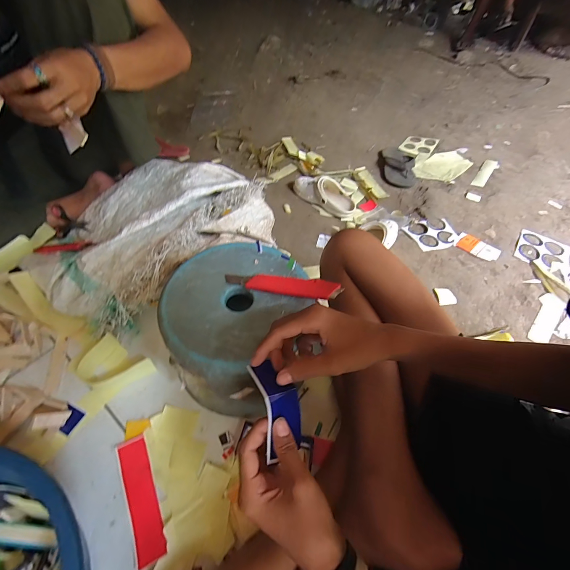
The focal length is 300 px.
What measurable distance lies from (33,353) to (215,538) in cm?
42.3

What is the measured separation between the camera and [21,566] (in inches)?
13.96

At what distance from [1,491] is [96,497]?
11.0 cm

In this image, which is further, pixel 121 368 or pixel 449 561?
pixel 121 368

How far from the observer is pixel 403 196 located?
106.3cm

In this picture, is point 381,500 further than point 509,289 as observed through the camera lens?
No

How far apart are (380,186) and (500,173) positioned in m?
0.43

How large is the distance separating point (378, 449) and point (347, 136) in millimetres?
1372

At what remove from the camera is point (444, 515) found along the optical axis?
13.30 inches

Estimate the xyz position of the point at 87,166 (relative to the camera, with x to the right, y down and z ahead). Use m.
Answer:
(-0.475, -0.286, 0.727)

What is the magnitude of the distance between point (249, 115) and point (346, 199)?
0.81m

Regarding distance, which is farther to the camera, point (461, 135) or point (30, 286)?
point (461, 135)

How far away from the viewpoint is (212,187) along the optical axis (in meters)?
0.65

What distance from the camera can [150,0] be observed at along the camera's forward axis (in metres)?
0.56

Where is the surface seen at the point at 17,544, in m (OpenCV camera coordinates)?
(-0.327, 0.319, 0.370)

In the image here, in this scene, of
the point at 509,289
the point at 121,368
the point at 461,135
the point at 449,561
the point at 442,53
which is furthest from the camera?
the point at 442,53

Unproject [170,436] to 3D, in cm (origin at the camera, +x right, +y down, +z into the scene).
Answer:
(-18.0, 23.7, 47.4)

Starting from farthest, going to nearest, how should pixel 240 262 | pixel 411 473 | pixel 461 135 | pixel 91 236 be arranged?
pixel 461 135 → pixel 91 236 → pixel 240 262 → pixel 411 473

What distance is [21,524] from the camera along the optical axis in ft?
1.24

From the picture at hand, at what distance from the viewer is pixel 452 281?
80.5 centimetres

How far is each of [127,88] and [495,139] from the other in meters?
1.41

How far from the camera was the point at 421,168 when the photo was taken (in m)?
1.16

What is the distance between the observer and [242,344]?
397 mm
